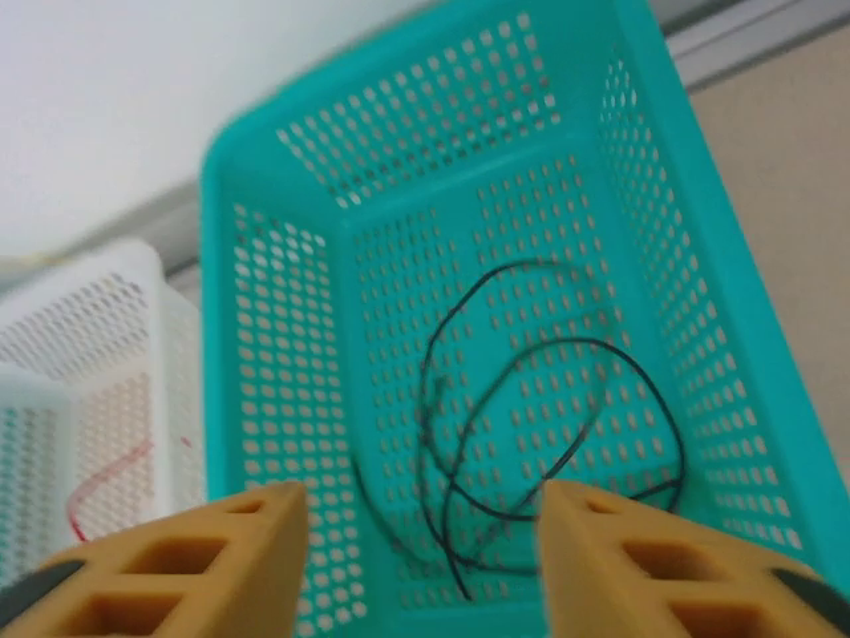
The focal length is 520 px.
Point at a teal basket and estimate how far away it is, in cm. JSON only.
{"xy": [497, 132], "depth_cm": 34.0}
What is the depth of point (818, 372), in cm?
25.8
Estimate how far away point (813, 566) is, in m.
0.17
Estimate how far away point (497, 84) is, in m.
0.31
